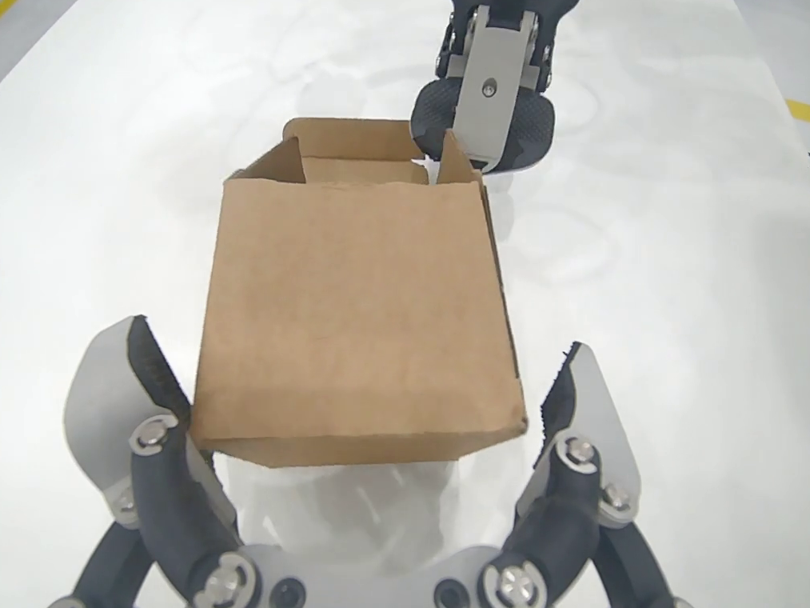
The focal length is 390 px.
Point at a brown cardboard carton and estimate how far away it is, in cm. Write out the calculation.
Location: (358, 298)
Edge pixels: (208, 295), (502, 285)
Apparent span = √((502 - 208)² + (295 - 285)²) = 294 px
Physical span ≈ 8.2 cm
Distance from the camera = focal length · physical span / apparent span = 390 · 8.2 / 294 = 10.9 cm
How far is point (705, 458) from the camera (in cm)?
16.8
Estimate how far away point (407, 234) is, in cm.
11.5
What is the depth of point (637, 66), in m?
0.286
